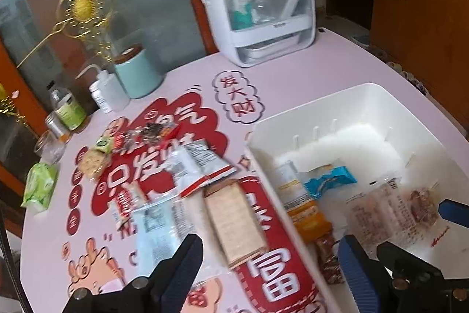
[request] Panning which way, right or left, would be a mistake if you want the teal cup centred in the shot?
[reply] Right.
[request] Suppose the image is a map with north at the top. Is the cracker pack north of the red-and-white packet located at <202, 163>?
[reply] No.
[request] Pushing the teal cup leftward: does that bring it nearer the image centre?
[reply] No.
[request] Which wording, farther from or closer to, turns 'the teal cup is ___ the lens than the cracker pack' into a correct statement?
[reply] Farther from.
